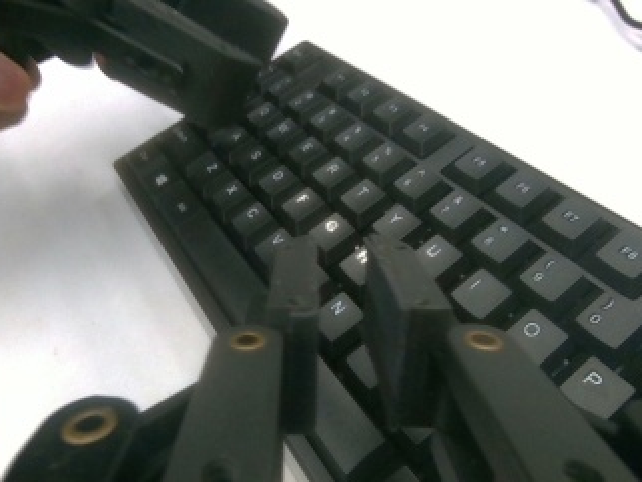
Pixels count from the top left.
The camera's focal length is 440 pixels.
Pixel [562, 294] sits 13.1 cm from the camera.
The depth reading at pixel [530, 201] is 15.2 cm.
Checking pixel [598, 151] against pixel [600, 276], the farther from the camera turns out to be pixel [598, 151].
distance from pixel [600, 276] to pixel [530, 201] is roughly 3.2 cm
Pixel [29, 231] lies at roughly 22.3 cm from the camera.
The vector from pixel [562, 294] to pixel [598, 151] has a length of 9.1 cm.
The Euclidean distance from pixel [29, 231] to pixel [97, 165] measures 5.1 cm.
